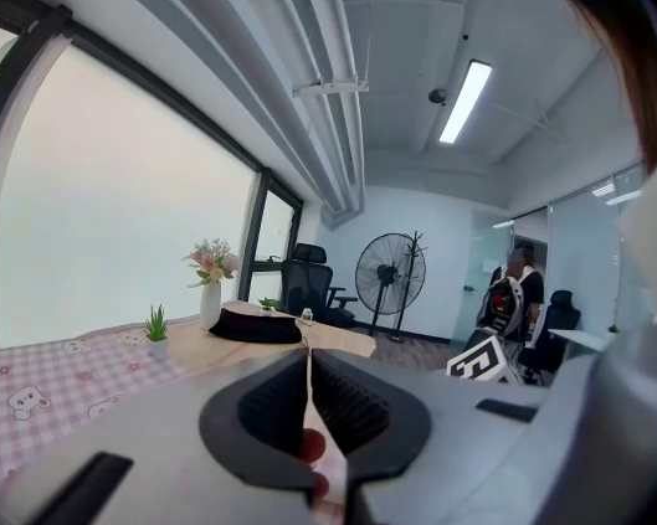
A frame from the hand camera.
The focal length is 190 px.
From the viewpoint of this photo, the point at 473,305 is 2.78 meters away.
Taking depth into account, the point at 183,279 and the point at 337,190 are 2.11 meters apart.
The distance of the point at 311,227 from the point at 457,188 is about 2.73 meters.
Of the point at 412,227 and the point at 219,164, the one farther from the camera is the point at 412,227.
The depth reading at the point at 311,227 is 2.40 meters.
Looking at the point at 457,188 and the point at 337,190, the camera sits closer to the point at 337,190.
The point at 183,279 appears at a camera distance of 0.97 meters.
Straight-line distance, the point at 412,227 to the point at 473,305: 1.70 meters.
